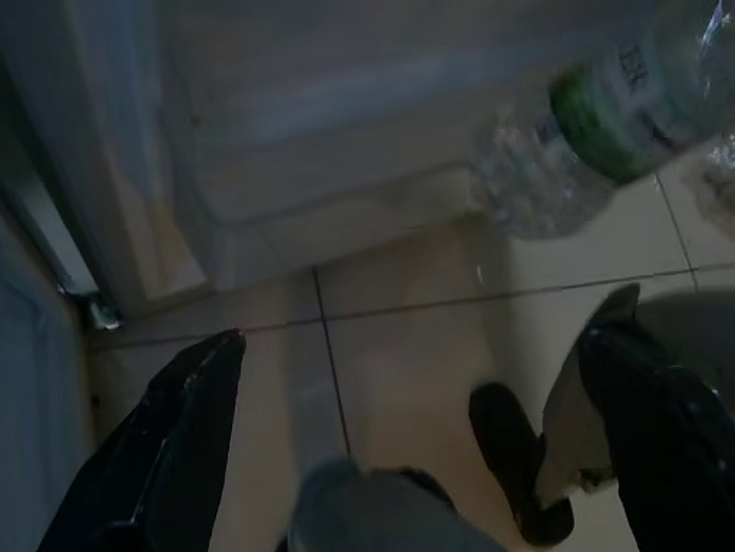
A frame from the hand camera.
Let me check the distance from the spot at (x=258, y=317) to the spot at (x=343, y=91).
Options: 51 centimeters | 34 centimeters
34 centimeters
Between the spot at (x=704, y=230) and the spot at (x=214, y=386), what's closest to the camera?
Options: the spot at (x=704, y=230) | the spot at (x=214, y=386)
the spot at (x=214, y=386)
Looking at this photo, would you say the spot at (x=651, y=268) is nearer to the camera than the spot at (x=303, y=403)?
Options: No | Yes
No
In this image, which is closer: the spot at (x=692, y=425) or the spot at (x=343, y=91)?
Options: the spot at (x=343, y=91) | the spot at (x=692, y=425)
the spot at (x=692, y=425)
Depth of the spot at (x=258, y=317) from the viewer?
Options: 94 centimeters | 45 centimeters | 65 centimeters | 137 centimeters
65 centimeters
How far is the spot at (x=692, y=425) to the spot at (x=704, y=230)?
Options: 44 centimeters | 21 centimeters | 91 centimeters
91 centimeters
